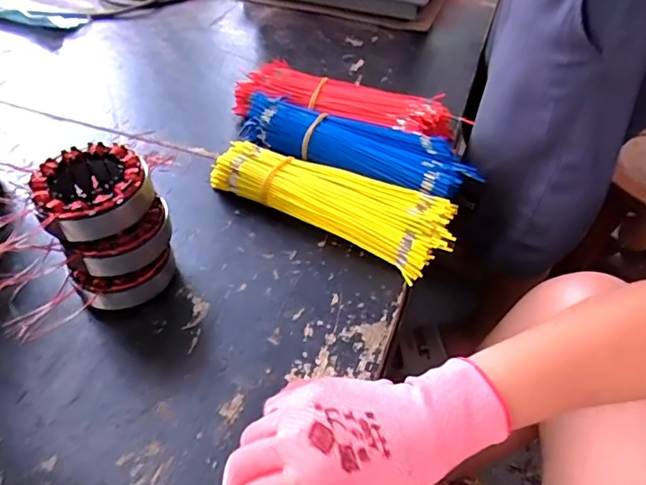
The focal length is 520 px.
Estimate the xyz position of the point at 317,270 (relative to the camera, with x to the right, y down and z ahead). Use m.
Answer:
(-0.005, 0.027, 0.490)

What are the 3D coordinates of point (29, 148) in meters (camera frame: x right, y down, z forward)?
(-0.345, -0.110, 0.612)

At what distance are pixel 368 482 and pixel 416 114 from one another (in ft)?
1.413

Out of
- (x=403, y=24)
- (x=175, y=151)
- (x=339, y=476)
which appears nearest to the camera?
(x=339, y=476)

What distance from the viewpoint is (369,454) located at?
269mm

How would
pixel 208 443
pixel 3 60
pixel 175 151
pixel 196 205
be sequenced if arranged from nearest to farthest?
pixel 208 443
pixel 196 205
pixel 175 151
pixel 3 60

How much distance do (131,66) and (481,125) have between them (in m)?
0.501

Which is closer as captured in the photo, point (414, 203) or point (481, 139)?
point (414, 203)

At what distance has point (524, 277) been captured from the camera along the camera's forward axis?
0.689 m

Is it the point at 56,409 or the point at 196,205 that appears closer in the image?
the point at 56,409

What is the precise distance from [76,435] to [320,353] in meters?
0.190

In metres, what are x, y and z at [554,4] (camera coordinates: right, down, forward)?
(0.222, -0.228, 0.506)

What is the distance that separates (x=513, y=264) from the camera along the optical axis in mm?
665

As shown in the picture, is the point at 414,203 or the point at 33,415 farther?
the point at 414,203

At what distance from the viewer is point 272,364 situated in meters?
0.415

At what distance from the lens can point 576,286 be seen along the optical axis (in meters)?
0.517

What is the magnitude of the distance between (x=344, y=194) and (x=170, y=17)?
0.560m

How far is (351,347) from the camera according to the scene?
0.428 m

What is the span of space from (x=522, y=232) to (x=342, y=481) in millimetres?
456

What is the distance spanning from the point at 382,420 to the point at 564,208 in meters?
0.425

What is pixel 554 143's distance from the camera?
22.23 inches

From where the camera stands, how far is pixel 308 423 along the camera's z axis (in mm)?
276

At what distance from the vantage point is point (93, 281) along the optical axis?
1.391 feet
